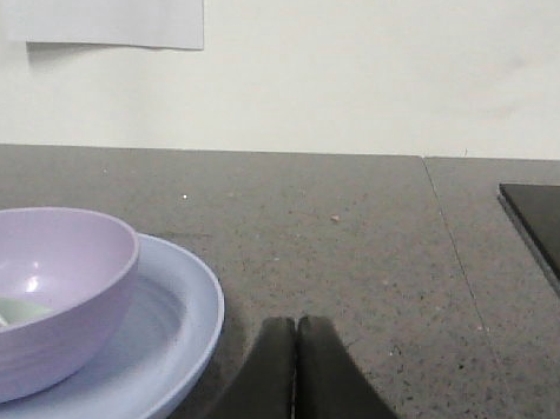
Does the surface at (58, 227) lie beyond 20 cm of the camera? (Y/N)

Y

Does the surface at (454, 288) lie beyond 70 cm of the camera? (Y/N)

N

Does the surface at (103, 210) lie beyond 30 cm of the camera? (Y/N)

Y

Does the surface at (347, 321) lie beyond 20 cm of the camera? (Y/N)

Y

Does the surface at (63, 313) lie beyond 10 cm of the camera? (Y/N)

Y

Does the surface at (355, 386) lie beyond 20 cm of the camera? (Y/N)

N

